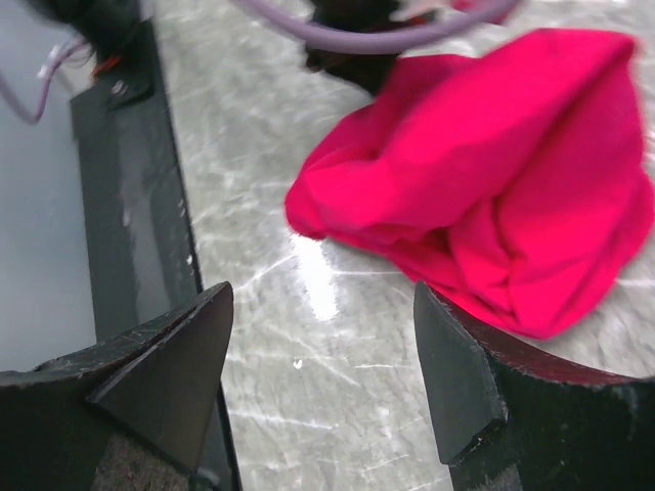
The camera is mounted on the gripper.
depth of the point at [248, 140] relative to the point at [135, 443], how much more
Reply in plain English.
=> Taking the point at [135, 443] as the reference, the point at [248, 140] is farther away by 33.4 centimeters.
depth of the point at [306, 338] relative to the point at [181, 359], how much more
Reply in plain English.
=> Taking the point at [181, 359] as the reference, the point at [306, 338] is farther away by 24.3 centimeters.
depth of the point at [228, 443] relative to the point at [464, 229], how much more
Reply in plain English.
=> Taking the point at [464, 229] as the reference, the point at [228, 443] is farther away by 6.5 centimeters.
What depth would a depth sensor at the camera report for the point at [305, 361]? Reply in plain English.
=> The point at [305, 361] lies at roughly 33.8 centimeters from the camera.
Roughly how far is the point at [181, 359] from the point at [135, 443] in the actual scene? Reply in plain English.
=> Straight-line distance, the point at [181, 359] to the point at [135, 443]: 2.4 centimeters.
